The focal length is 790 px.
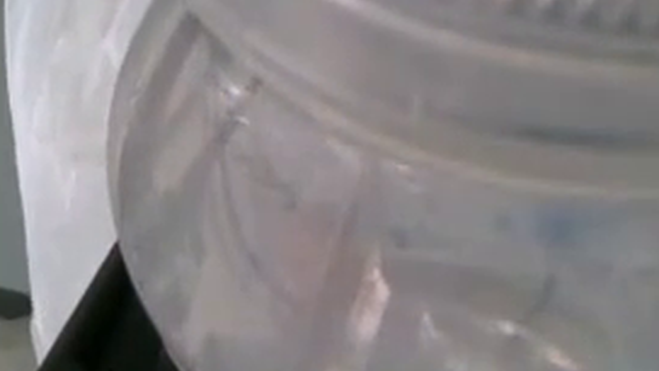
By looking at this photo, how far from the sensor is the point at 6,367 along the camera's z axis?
75.5 centimetres

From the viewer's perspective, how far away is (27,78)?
0.689ft

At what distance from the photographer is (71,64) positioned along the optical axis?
0.696ft

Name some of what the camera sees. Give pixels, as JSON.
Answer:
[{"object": "clear bottle", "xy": [502, 272]}, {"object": "white bag film", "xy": [61, 6]}]

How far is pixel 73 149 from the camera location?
19.9 centimetres

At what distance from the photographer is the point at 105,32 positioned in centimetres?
22.0

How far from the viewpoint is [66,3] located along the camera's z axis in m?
0.219

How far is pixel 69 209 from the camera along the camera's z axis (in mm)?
192

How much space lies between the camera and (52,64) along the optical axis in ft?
0.692
